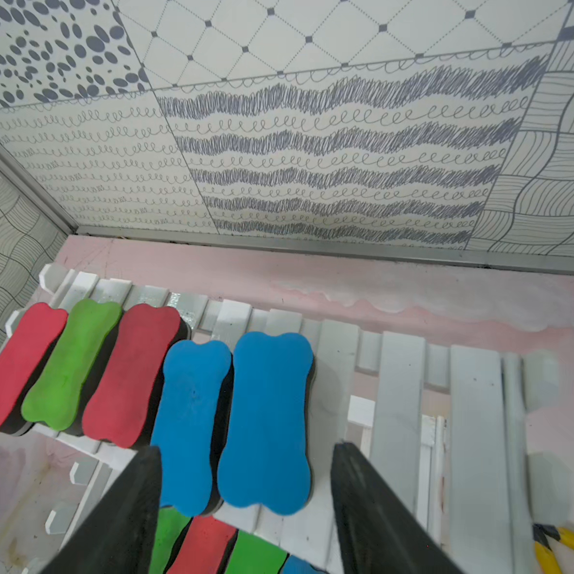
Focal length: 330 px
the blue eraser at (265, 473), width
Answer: 1.3 inches.
